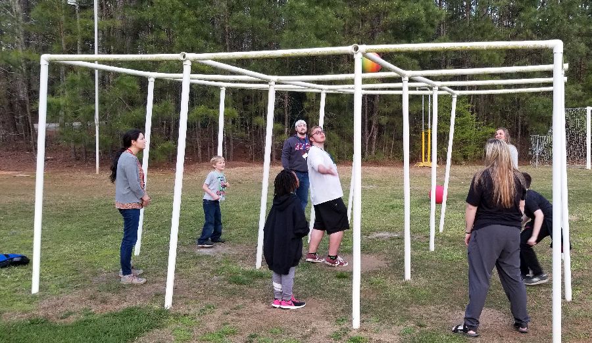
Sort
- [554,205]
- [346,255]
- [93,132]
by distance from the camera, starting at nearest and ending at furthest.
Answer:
1. [554,205]
2. [346,255]
3. [93,132]

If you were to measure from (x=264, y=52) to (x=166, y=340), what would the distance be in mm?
2594

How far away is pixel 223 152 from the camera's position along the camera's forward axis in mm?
23859

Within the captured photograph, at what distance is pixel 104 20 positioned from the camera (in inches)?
818

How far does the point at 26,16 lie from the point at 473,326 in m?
25.7

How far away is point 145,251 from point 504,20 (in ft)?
81.4

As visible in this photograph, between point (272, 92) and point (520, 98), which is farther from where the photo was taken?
point (520, 98)

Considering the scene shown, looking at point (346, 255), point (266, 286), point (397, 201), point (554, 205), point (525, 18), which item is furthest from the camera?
point (525, 18)

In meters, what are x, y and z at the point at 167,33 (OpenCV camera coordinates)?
(-5.42, -5.84, 22.16)

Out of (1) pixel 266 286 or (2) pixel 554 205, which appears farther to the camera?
(1) pixel 266 286

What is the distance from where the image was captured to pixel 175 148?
2117 cm

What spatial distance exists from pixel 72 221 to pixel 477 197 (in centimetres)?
806

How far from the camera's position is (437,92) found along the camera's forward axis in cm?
717

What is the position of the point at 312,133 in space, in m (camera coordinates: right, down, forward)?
(0.20, -0.46, 6.34)

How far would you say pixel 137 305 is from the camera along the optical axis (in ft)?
16.4

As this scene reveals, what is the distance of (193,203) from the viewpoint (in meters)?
12.3

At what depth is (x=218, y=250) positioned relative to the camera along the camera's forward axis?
7457mm

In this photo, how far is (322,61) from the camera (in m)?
23.7

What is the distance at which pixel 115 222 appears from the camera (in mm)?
9742

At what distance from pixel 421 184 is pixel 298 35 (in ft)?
27.4

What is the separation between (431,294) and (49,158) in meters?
22.5

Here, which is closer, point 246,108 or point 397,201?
point 397,201

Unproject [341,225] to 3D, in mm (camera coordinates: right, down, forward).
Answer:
(547, 642, 6289)
